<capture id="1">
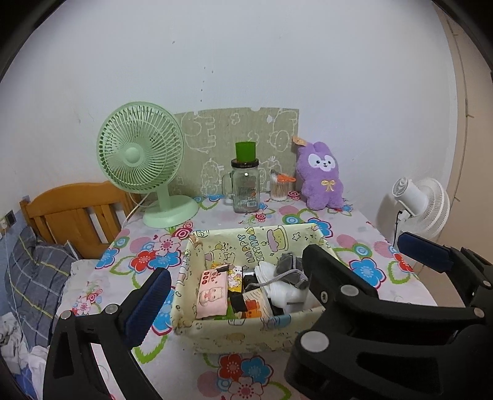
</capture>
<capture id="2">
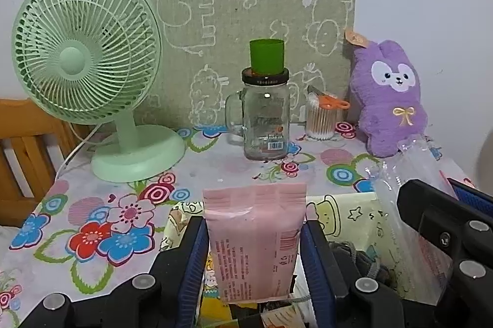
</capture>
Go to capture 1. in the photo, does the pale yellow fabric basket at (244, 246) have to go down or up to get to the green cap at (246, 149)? up
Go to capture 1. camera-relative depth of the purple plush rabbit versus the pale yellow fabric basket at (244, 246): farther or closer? farther
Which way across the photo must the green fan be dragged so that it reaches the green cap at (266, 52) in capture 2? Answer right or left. right
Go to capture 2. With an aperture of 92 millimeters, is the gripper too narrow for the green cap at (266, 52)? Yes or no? no
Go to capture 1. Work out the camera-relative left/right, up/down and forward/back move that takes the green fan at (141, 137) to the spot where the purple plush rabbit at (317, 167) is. right by 416 millimeters, then down by 16 millimeters, then forward by 198 millimeters
